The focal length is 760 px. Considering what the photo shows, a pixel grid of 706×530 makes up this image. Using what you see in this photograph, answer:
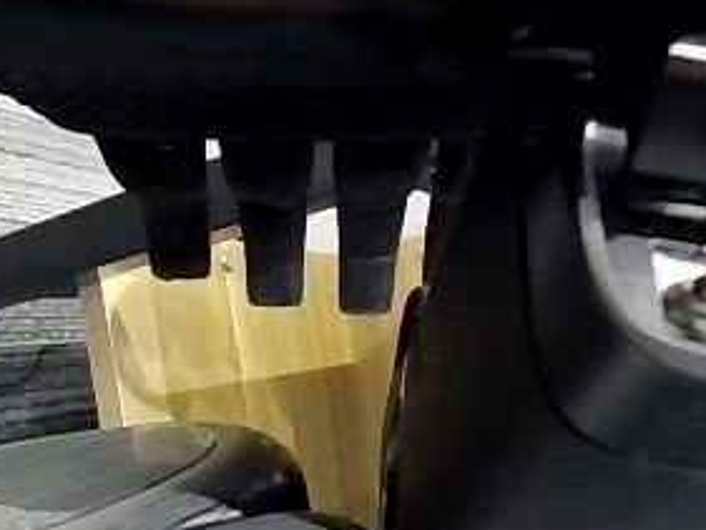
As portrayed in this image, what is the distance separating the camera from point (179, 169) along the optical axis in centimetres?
12.6

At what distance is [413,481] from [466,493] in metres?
0.014

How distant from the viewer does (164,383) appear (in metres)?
0.385

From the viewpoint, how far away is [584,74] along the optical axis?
63mm

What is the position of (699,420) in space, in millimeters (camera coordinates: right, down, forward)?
(29, 13, 64)

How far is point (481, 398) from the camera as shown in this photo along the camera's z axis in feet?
0.261

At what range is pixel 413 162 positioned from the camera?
0.120m

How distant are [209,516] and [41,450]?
84 mm

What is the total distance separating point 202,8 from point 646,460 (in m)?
0.054

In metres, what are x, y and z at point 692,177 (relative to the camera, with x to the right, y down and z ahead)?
(0.027, -0.007, 0.062)

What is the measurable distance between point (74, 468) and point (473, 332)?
123 millimetres

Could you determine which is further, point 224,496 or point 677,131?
point 224,496

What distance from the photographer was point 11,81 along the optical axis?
0.067m

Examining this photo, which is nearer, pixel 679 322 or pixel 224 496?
pixel 679 322

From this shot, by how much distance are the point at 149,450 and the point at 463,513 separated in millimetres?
100

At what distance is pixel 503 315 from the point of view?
72mm

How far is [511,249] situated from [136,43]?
0.036m

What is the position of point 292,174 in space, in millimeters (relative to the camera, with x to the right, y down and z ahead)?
(-10, -15, 129)

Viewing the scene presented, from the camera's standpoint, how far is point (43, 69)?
6.3cm

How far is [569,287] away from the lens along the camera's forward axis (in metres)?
0.063

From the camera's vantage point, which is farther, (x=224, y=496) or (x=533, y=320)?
(x=224, y=496)
